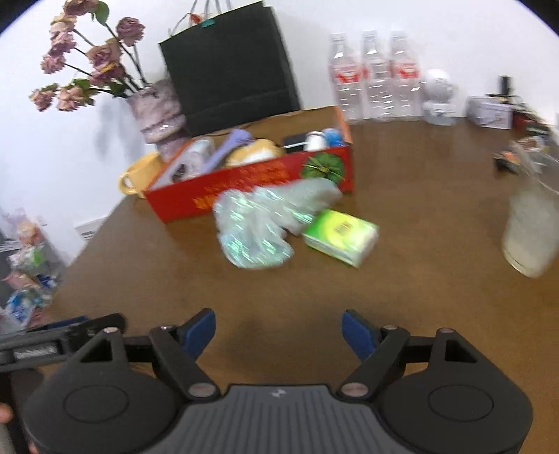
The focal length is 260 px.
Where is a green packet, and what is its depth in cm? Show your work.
Pixel: (340, 235)
Edges: (312, 222), (371, 249)
Size in the image = sqrt((371 - 312)**2 + (249 - 222)**2) = 65 px
Physical size ~ 7.0 cm
Distance from the camera = focal length * physical size / size in the image = 260 * 7.0 / 65 = 28.0 cm
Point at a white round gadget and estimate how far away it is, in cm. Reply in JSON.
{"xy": [438, 95], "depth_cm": 42.1}
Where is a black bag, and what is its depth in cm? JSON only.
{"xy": [227, 66], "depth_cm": 41.7}
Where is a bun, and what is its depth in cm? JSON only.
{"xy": [253, 151], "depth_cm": 39.6}
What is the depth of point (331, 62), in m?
0.450
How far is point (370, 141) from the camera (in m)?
0.448
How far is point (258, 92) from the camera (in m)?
0.455
